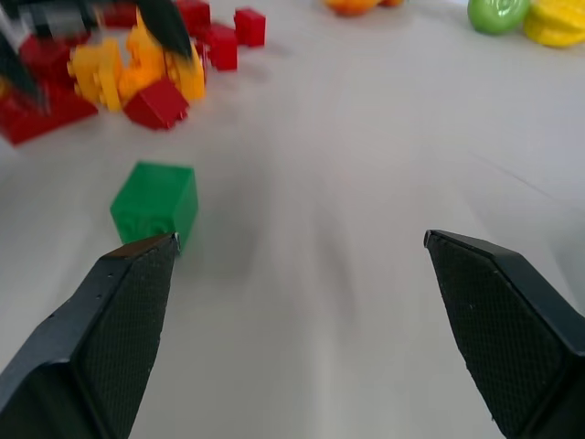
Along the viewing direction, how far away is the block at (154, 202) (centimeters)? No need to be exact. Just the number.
17
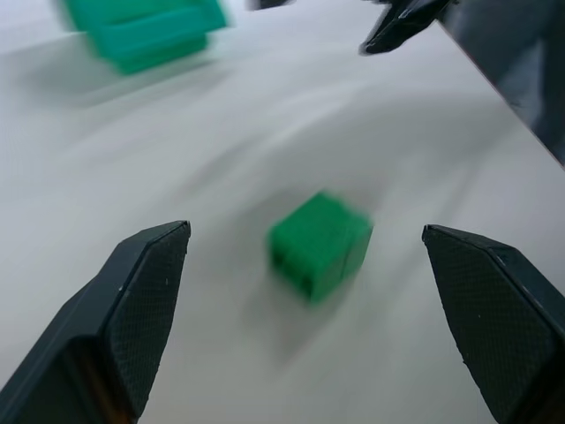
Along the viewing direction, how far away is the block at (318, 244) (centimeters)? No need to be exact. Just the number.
16
